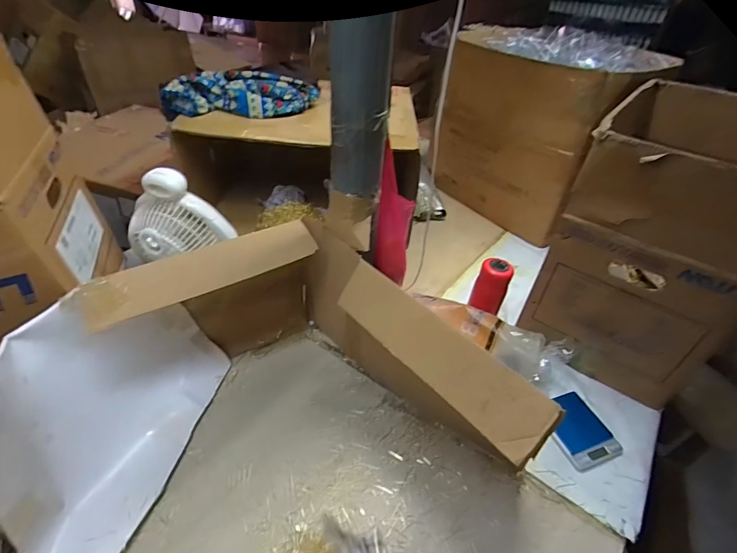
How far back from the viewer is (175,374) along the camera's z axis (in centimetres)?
71.5

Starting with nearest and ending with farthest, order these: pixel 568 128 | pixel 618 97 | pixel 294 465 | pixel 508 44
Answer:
pixel 294 465 → pixel 618 97 → pixel 568 128 → pixel 508 44

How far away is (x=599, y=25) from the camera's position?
1.26 metres

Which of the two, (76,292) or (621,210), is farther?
(621,210)

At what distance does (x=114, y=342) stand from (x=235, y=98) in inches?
26.94

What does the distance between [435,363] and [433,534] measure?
26.6 cm

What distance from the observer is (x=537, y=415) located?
1.550 ft

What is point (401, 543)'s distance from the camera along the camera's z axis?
57.6 centimetres

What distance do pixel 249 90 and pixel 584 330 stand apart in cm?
100.1

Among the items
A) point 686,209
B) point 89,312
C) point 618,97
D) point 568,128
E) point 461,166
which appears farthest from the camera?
point 461,166

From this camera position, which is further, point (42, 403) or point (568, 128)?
point (568, 128)

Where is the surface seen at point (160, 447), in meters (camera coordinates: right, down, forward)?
(-0.345, 0.283, 0.649)

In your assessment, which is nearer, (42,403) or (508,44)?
(42,403)

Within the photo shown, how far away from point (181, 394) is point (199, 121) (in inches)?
26.55

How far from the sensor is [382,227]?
76.8cm

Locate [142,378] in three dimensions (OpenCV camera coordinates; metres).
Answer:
(-0.392, 0.176, 0.681)

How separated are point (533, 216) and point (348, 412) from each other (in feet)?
2.80

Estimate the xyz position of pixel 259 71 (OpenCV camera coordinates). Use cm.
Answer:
(-29.7, -56.0, 107.3)

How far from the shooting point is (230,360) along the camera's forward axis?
80.5 centimetres

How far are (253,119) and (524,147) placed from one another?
30.80 inches

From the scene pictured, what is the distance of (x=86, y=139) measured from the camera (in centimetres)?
147.5

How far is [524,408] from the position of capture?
1.583 feet

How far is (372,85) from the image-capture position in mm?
555
